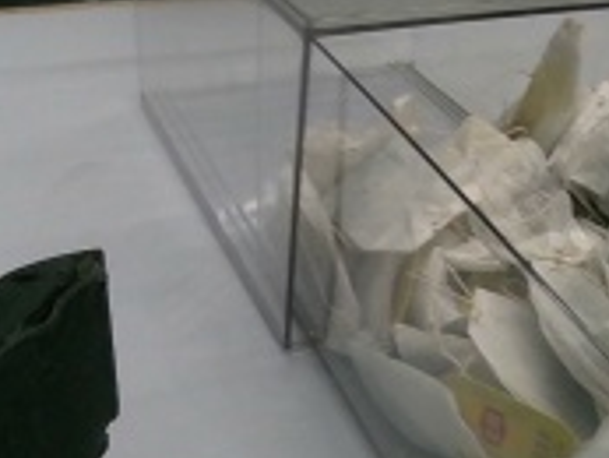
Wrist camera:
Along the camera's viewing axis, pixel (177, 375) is 243mm out.
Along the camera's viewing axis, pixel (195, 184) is 315mm out.
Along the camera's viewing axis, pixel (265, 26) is 213mm out.
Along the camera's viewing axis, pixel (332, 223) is 220mm out.
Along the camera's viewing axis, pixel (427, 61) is 218mm out.
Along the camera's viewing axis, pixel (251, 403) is 235mm out.
